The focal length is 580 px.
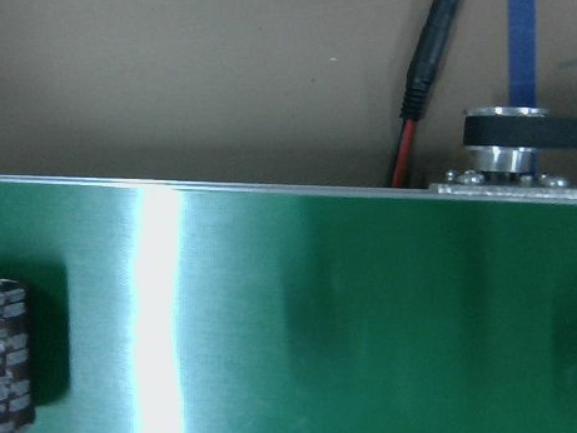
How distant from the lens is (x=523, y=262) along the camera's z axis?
6.84 inches

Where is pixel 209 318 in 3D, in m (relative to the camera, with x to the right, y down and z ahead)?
(-0.027, 0.034, 0.193)

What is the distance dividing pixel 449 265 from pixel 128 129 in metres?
0.158

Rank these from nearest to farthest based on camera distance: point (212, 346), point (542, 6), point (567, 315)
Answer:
point (567, 315), point (212, 346), point (542, 6)

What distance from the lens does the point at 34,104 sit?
0.269 metres

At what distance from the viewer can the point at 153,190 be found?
19.2 cm

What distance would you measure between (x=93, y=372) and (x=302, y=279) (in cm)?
8.4

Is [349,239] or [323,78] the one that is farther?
[323,78]

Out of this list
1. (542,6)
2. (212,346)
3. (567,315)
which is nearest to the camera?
(567,315)

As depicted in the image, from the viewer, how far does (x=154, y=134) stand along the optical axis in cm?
26.1

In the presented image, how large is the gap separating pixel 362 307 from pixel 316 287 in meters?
0.016

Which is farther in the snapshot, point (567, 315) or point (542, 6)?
point (542, 6)

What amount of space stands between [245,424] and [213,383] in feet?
0.059

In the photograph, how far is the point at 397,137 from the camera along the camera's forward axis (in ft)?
0.795

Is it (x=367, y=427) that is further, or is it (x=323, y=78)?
(x=323, y=78)

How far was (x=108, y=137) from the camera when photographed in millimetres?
265

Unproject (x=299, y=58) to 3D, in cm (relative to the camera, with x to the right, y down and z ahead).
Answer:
(0.5, -6.6, 24.6)

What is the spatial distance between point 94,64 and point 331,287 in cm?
15.6

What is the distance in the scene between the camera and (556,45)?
0.229 metres

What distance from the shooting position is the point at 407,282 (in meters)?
0.180

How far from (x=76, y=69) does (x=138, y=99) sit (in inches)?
1.27

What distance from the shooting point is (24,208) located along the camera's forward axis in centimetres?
20.1

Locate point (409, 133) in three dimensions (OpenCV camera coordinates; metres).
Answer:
(0.049, -0.033, 0.236)
